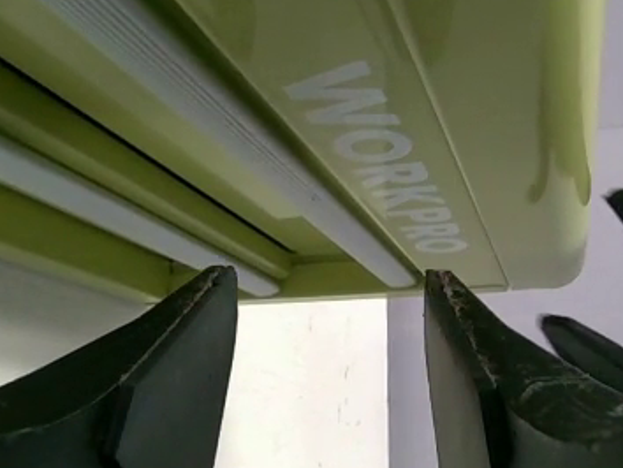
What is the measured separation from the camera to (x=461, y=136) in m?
0.146

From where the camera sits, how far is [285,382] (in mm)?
511

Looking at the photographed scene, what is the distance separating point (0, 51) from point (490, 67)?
104mm

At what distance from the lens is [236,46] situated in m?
0.115

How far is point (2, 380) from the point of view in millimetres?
260

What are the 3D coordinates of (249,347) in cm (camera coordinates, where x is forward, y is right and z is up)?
(45.9, -4.0, -7.4)

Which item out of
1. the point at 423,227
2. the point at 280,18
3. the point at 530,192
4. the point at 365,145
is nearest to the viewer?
the point at 280,18

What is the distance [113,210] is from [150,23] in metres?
0.107

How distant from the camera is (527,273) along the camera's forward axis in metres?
0.265

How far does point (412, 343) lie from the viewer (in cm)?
86.4

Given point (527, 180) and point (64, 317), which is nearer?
point (527, 180)

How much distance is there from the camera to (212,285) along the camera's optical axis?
0.428 ft

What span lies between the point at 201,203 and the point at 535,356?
0.539ft

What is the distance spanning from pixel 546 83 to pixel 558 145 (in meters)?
0.030

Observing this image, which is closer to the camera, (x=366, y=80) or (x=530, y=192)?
(x=366, y=80)

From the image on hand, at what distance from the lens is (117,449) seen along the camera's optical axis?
3.10 inches

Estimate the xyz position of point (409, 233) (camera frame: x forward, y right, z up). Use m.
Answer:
(0.217, 0.031, 0.000)

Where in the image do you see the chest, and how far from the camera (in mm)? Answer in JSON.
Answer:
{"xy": [384, 41], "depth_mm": 112}
